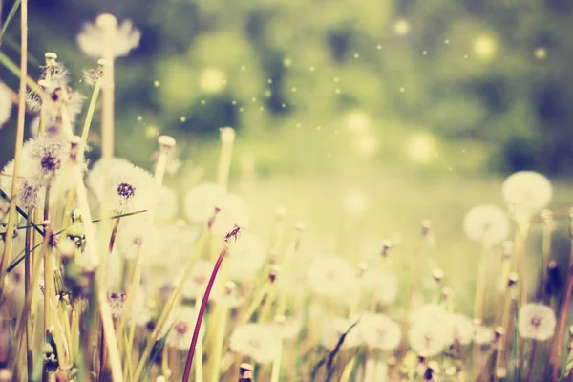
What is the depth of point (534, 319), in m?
1.327
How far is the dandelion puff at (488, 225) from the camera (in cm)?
146.2
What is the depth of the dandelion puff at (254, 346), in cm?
125.1
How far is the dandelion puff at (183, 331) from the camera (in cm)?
127.0
